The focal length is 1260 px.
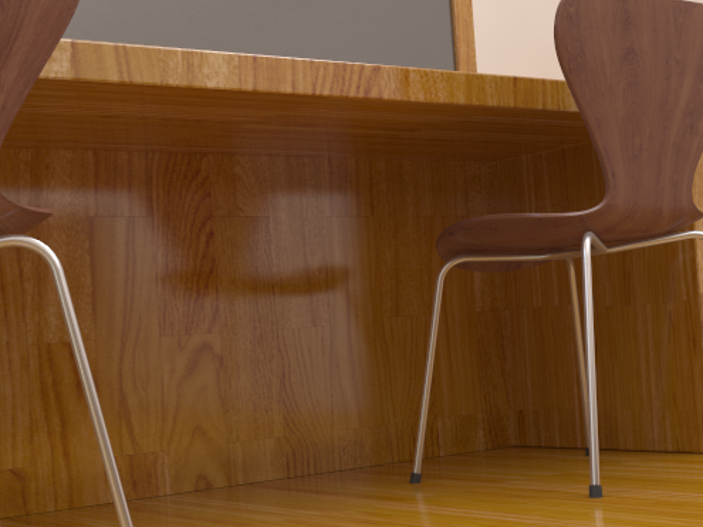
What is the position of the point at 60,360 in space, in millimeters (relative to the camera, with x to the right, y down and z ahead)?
(-448, 148, 1906)

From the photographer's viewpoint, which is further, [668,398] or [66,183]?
[668,398]

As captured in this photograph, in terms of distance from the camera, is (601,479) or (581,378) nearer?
(601,479)

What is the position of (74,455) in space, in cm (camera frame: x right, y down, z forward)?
(-43, 30, 191)

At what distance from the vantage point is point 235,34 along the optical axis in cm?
223

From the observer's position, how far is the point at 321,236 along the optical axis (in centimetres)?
225

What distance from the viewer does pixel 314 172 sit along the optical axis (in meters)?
2.25

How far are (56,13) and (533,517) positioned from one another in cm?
82

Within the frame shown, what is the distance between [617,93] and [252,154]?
0.64 metres

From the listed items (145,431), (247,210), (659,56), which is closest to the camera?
(659,56)

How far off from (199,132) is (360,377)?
1.97 feet

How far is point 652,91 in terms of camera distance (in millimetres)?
1850

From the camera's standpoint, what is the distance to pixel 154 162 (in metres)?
2.04

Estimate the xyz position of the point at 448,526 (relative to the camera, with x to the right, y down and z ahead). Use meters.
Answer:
(0.12, 0.32, 1.52)

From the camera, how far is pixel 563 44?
5.77ft

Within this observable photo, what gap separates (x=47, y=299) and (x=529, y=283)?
974 millimetres

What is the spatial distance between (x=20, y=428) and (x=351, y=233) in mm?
727

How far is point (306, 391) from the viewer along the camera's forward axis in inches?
86.4

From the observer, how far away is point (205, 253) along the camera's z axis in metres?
2.09

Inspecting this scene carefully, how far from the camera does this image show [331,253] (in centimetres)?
226

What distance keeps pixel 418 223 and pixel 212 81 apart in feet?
2.86

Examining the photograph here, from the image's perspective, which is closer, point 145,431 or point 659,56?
point 659,56

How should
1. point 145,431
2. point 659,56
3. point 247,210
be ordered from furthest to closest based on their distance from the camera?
point 247,210
point 145,431
point 659,56
